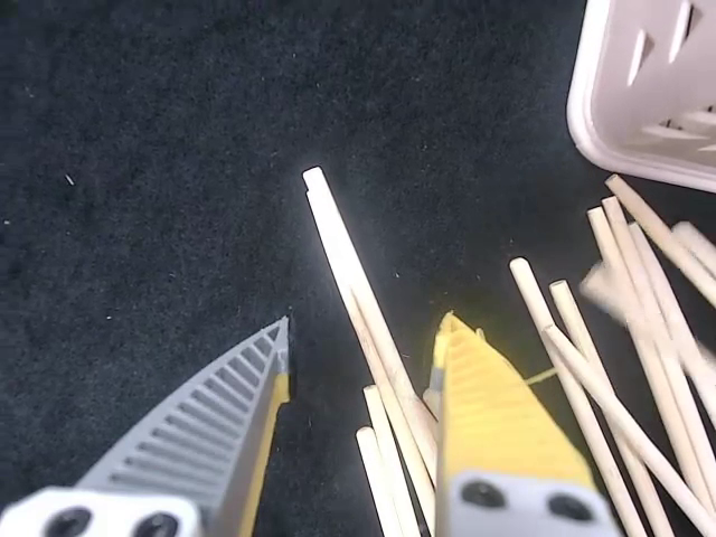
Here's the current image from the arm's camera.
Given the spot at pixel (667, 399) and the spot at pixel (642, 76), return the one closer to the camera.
The spot at pixel (642, 76).

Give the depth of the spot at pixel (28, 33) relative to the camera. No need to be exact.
16 centimetres.

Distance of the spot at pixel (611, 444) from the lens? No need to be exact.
17 centimetres.

